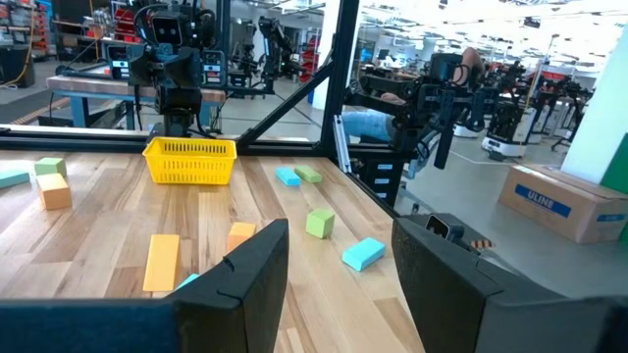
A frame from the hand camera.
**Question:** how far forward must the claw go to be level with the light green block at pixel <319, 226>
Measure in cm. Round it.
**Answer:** Around 31 centimeters forward.

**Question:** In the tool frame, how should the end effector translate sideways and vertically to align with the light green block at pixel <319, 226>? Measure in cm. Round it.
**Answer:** Move 1 centimeter left and 16 centimeters down.

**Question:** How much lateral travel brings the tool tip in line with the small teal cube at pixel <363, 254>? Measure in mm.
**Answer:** That's 50 millimeters right.

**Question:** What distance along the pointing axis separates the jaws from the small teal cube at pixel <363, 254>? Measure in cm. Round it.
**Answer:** Around 26 centimeters forward.

